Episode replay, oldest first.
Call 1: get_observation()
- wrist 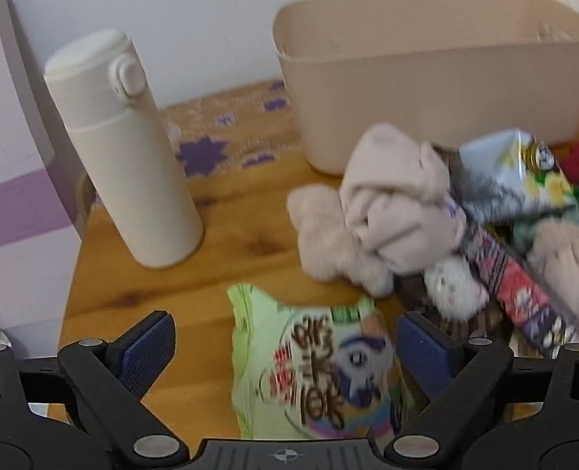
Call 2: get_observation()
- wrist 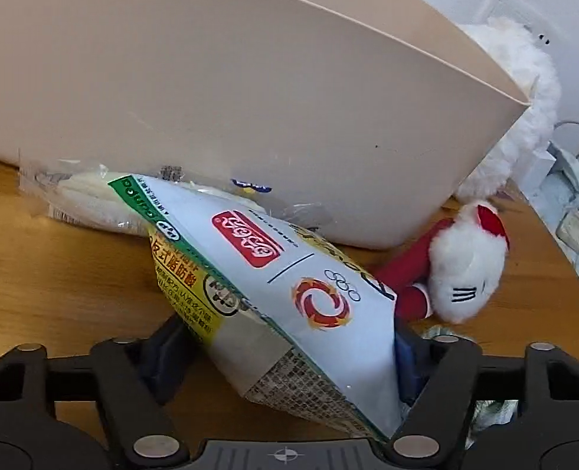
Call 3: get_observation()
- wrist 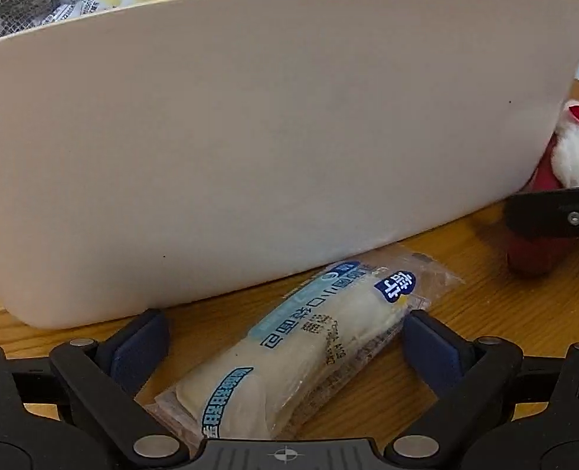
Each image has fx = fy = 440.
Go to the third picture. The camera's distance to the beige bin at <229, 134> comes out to 0.12 metres.
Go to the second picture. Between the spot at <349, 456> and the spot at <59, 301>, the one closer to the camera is the spot at <349, 456>.
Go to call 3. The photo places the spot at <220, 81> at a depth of 0.10 metres.
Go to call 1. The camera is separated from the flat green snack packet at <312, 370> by 0.17 metres.
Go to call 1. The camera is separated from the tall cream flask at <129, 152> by 0.27 metres.
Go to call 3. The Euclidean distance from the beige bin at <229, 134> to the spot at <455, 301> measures 0.12 metres.
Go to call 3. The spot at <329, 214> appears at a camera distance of 0.16 metres.
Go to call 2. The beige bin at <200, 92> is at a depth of 0.16 metres.
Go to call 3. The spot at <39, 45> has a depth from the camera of 0.08 metres.
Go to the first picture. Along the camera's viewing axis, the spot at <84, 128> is 0.25 metres out.
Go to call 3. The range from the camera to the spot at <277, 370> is 0.13 metres.
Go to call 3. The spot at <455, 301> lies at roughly 0.18 metres from the camera.
